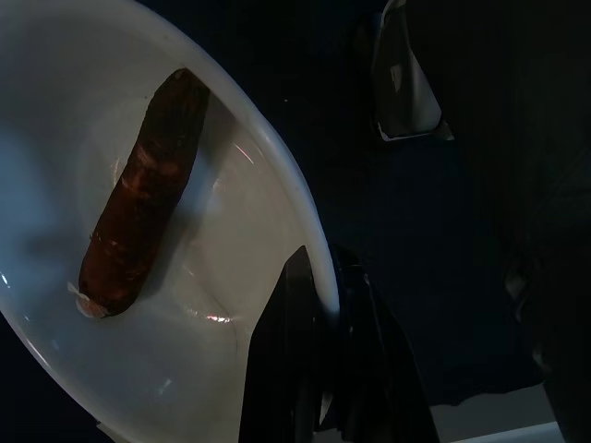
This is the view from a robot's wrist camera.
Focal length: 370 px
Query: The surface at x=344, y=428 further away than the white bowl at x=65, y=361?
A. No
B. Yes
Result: A. No
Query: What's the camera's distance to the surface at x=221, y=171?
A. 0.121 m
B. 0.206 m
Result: A. 0.121 m
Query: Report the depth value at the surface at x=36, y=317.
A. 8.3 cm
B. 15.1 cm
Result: B. 15.1 cm
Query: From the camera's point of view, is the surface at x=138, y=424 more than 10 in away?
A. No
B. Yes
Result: A. No
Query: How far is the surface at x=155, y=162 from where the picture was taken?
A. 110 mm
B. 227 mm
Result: A. 110 mm
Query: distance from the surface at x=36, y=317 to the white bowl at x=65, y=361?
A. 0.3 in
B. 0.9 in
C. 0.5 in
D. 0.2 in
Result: B. 0.9 in
